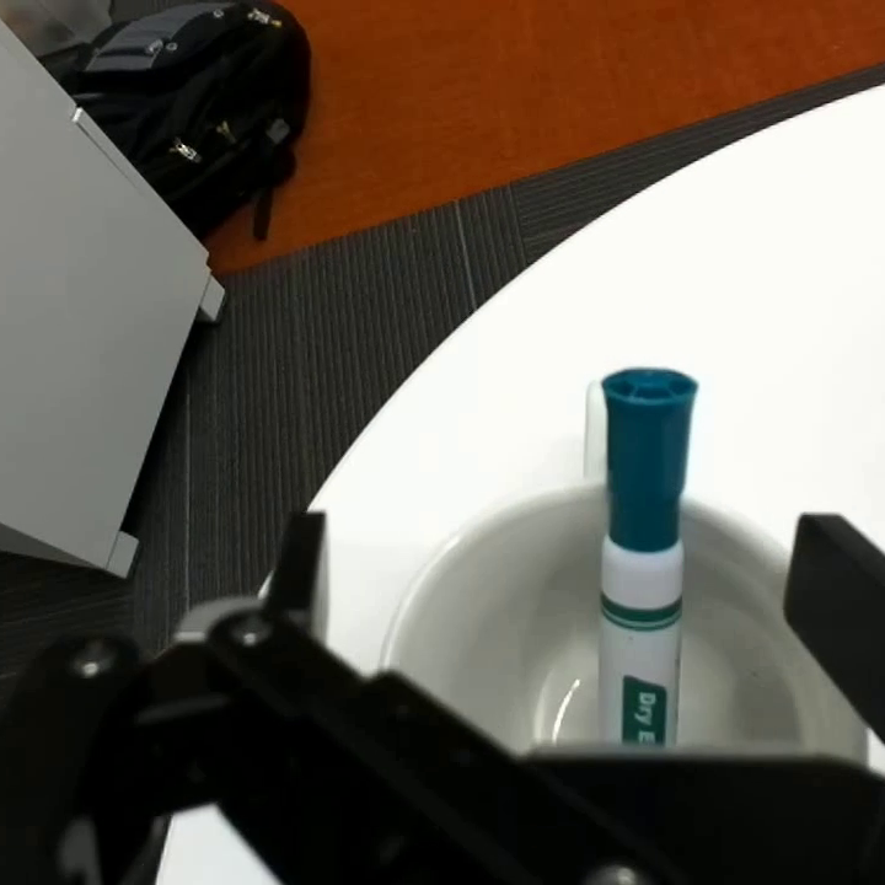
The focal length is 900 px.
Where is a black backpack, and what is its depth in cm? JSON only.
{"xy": [186, 81], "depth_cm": 129.0}
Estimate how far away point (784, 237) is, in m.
0.299
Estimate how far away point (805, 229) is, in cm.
29.7
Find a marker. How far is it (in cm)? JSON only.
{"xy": [650, 395], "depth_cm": 17.0}
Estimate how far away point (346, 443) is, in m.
1.144
